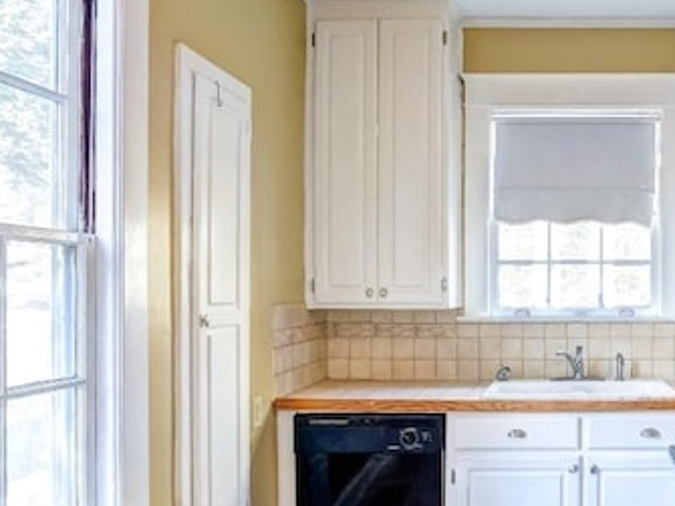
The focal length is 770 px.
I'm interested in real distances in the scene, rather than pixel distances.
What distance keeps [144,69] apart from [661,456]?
234 centimetres

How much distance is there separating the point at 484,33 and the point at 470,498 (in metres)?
2.15

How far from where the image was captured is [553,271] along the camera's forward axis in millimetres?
3649

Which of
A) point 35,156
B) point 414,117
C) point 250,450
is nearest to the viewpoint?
point 35,156

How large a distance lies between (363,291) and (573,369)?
1.05 metres

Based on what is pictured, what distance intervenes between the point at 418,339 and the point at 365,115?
109 cm

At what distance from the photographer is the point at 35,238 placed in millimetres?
1787

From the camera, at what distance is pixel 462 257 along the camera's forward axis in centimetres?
367

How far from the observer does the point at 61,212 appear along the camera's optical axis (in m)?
1.90

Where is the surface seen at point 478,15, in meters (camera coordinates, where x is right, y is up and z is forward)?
(0.67, 1.12, 3.58)

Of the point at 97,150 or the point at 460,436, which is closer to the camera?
the point at 97,150

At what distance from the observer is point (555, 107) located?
3581 mm

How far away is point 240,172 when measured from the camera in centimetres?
275

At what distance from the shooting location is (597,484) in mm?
2946

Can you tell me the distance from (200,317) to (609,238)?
6.93 ft

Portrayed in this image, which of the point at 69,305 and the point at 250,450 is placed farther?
the point at 250,450

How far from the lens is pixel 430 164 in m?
3.38

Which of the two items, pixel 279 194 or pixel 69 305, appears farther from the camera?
pixel 279 194

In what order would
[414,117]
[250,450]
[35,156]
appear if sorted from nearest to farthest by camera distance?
[35,156], [250,450], [414,117]

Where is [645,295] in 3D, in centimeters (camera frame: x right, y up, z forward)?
(149, -21, 357)

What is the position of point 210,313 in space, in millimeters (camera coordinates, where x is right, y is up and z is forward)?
(-390, -191, 2499)

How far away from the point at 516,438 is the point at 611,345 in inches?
32.5

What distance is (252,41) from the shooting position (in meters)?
2.90
